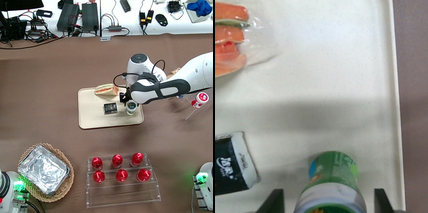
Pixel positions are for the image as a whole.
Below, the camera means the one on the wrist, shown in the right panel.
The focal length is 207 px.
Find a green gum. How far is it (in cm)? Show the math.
Location: (331, 210)
Edges: (296, 201), (364, 201)
Apparent size = 364 − 296 = 68 px
True size ≈ 4.6 cm
Distance = focal length × true size ÷ apparent size = 207 × 4.6 ÷ 68 = 14.0 cm
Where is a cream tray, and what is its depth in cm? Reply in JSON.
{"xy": [331, 81], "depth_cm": 19.4}
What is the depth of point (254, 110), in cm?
20.0
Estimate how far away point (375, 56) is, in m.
0.19
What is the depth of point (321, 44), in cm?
18.6
